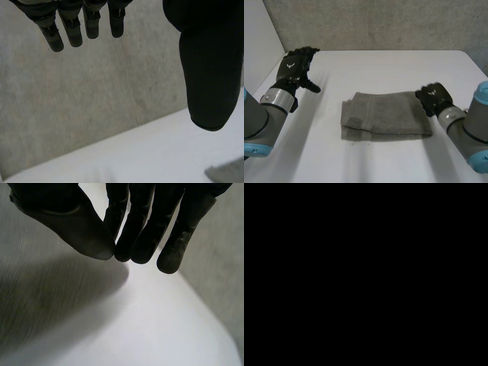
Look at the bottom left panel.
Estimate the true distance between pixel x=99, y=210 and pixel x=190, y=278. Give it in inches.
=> 17.5 in
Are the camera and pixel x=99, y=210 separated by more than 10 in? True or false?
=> true
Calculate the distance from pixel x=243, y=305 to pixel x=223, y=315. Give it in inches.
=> 3.1 in
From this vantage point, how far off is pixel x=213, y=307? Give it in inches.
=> 23.9 in
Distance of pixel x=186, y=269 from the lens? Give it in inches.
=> 24.4 in
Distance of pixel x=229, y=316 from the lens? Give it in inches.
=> 22.9 in
